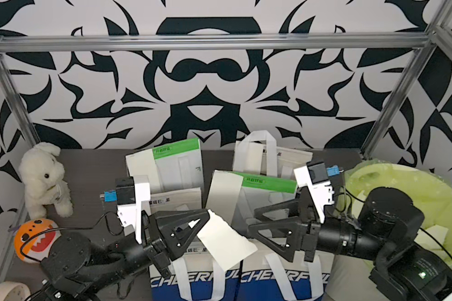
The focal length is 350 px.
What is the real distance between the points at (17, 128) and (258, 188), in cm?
83.5
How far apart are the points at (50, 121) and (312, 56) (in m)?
0.88
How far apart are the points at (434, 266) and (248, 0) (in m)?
0.75
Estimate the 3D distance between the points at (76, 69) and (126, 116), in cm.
21.8
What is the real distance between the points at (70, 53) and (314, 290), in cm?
90.5
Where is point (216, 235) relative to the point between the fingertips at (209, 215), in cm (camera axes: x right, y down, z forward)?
1.2, 3.2, 0.9
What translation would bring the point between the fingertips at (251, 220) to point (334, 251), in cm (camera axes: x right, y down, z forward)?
11.8, 4.2, -4.4
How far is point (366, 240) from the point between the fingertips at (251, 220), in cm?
17.2
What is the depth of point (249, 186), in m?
0.83
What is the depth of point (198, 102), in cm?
112.9
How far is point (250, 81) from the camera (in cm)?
108.2
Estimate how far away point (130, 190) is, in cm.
46.3
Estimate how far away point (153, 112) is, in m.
1.17
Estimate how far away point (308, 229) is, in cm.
51.2
